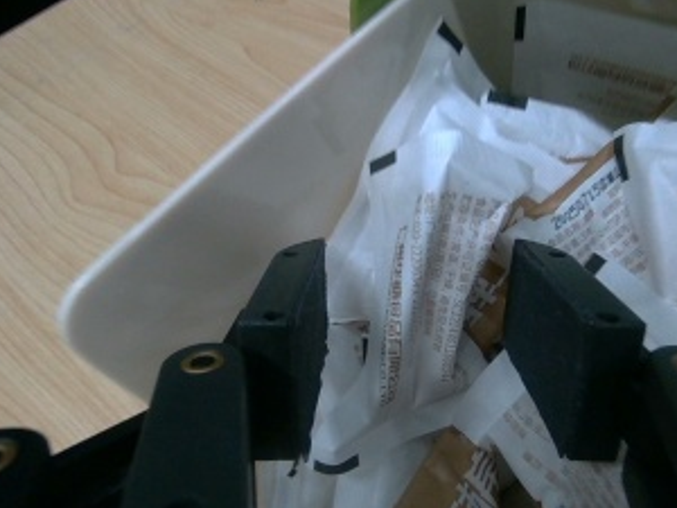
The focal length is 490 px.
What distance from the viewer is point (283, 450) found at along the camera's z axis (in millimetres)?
73

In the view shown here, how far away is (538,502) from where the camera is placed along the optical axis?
0.293ft

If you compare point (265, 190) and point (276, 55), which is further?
point (276, 55)

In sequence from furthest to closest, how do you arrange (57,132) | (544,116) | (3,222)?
1. (57,132)
2. (3,222)
3. (544,116)

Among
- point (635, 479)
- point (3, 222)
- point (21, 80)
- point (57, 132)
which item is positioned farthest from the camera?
point (21, 80)

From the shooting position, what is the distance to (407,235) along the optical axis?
95 millimetres

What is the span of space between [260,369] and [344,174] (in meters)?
0.053

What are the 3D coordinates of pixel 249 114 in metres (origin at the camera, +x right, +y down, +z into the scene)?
(-0.048, -0.076, 0.270)

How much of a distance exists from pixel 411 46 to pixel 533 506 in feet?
0.319

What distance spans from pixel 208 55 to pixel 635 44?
0.257 m

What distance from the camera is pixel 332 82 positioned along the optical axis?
95 millimetres

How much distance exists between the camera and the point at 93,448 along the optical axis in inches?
2.47

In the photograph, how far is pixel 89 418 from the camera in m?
0.186

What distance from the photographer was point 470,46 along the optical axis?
0.124 meters

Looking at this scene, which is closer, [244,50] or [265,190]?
[265,190]

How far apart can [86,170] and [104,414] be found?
138 millimetres

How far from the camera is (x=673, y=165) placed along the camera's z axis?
92 millimetres

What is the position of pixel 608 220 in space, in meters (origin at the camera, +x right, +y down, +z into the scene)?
(0.057, -0.007, 0.099)

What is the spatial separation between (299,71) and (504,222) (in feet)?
0.725

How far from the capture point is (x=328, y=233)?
114mm

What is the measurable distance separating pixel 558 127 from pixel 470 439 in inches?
2.94

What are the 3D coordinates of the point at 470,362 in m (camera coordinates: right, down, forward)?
(0.028, 0.023, 0.101)
